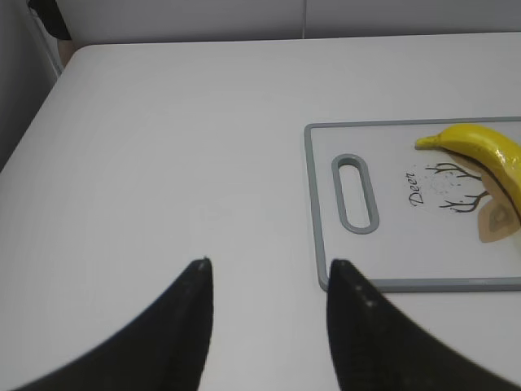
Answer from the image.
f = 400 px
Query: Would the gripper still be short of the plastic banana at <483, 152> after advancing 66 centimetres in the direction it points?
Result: No.
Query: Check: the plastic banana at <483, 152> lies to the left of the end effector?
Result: No.
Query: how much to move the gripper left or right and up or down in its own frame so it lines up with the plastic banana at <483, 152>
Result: Right 23.4 centimetres; down 4.9 centimetres.
